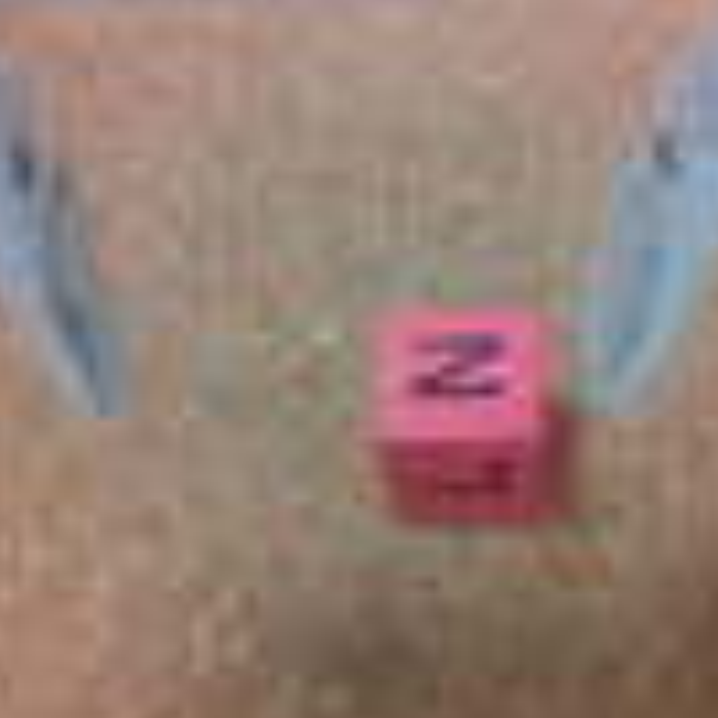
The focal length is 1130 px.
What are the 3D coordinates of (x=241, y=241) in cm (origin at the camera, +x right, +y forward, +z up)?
(-3.4, 32.2, 3.4)

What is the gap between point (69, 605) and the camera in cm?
26.0

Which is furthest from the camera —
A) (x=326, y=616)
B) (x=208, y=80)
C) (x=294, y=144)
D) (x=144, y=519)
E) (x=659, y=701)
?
(x=208, y=80)

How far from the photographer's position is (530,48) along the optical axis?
0.354 metres

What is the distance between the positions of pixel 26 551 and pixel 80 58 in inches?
7.29

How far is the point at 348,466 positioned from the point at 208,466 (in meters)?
0.035

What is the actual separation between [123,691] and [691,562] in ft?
0.413

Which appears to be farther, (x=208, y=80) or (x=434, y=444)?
(x=208, y=80)

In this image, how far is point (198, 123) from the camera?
35.5cm

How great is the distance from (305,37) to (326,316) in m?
0.119

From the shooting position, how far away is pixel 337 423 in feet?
0.917

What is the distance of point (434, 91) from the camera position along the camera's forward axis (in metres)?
0.348

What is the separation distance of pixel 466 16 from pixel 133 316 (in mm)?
150

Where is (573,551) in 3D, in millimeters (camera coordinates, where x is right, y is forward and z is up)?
(48, 250, -43)

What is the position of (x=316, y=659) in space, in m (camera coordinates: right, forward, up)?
(-0.009, 0.244, -0.065)

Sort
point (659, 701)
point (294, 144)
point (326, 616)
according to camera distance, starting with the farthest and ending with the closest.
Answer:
point (294, 144)
point (326, 616)
point (659, 701)

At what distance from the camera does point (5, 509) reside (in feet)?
0.915

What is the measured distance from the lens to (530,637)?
240mm

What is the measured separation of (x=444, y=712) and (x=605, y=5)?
0.768ft

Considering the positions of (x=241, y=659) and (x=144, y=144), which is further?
(x=144, y=144)

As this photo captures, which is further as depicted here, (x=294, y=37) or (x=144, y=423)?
(x=294, y=37)

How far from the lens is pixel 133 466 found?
0.921ft

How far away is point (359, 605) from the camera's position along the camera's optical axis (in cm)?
25.0
